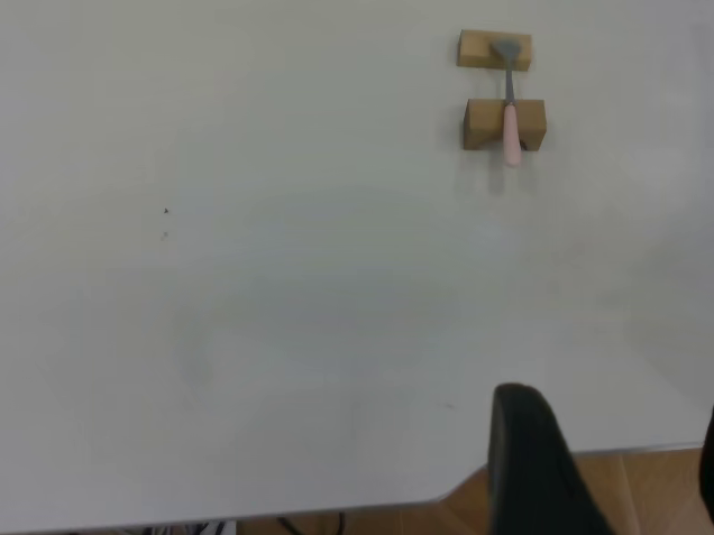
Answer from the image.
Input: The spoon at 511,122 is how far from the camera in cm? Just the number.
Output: 50.9
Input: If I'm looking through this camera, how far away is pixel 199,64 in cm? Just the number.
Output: 59.3
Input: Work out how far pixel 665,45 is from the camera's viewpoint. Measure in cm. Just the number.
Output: 59.2
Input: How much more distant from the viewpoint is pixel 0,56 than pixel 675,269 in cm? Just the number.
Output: 10.1
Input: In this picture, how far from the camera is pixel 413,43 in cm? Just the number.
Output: 60.0
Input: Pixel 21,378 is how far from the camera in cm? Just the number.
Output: 47.5
